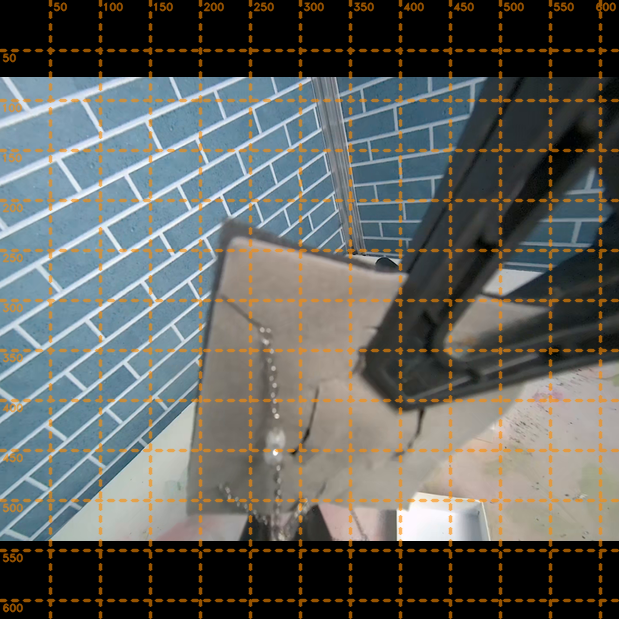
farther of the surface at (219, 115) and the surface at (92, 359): The surface at (219, 115)
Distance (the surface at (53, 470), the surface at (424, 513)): 50.2cm
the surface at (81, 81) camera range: 35.0cm
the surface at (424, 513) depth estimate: 28.6cm
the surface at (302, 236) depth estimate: 67.9cm
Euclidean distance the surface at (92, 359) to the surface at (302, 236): 47.0cm
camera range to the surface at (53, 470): 37.9cm
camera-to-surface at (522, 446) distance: 31.7cm
